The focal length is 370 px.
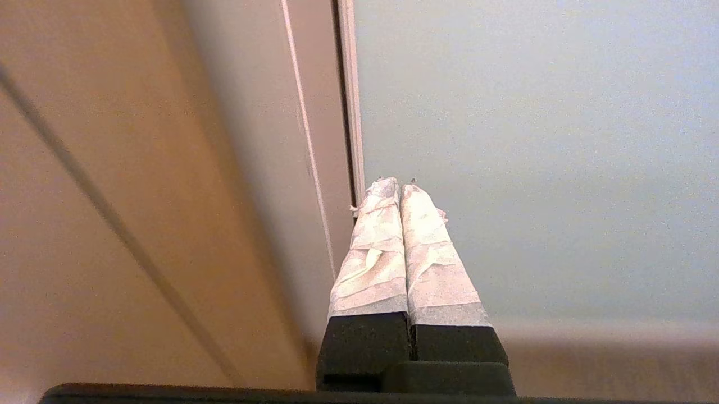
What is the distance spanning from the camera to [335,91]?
472 millimetres

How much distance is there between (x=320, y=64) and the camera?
443mm
